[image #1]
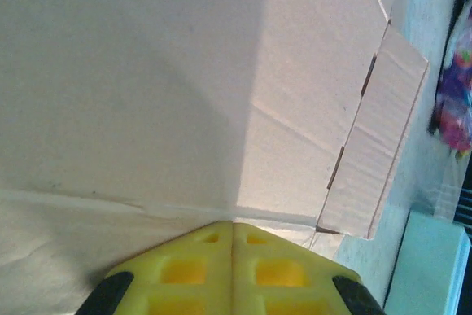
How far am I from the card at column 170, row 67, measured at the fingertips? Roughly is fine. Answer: 5 centimetres
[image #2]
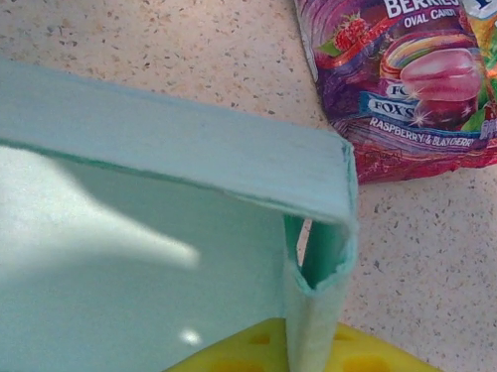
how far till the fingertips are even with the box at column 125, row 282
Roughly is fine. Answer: 3 centimetres
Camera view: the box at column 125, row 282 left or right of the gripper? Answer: left
